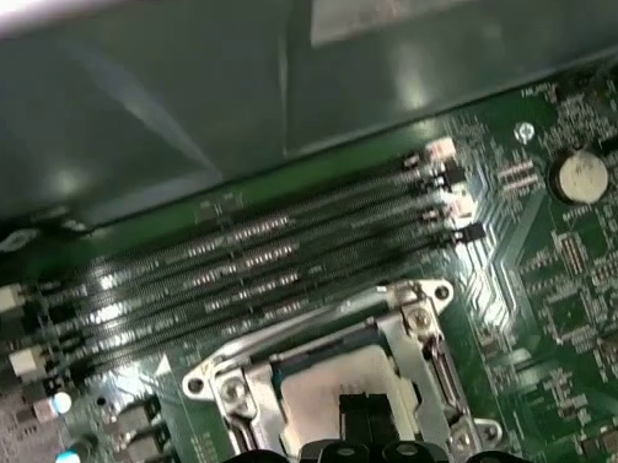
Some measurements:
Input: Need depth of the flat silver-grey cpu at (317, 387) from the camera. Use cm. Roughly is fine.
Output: approximately 17cm
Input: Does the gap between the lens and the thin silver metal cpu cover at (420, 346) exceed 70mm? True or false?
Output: true
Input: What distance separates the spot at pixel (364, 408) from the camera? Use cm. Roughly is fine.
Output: approximately 15cm
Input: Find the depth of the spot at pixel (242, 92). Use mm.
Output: approximately 91mm
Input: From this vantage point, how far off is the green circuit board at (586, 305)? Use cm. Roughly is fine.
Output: approximately 18cm
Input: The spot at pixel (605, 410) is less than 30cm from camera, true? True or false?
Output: true
